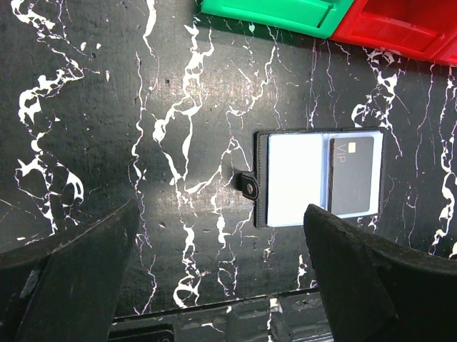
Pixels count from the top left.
How long do you think the black VIP credit card is? 84 millimeters.
From where this photo was taken, how far away is the black VIP credit card? 300 millimeters.
Tell me the distance from the viewpoint to the card holder. 298 millimeters.
How far from the camera would you say the green bin is? 238 millimeters.
